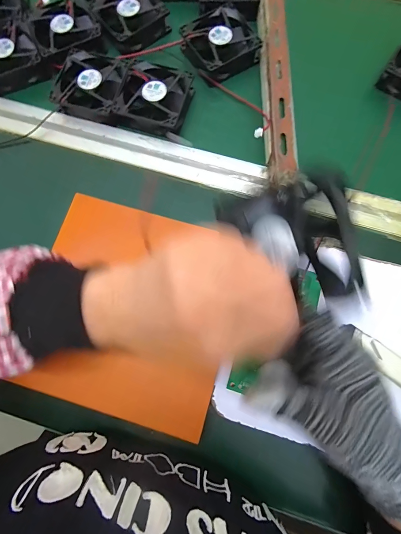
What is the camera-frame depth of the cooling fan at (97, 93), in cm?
34.0
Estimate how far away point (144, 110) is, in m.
0.32
